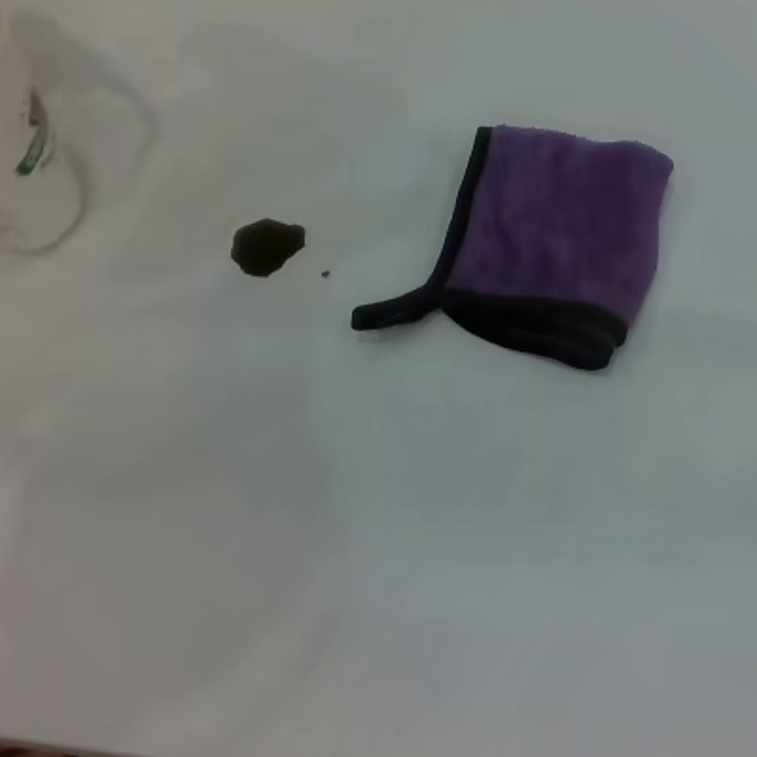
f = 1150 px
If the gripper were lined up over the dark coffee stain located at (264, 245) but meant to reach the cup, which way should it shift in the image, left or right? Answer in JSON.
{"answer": "left"}
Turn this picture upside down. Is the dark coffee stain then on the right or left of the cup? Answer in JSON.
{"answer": "left"}
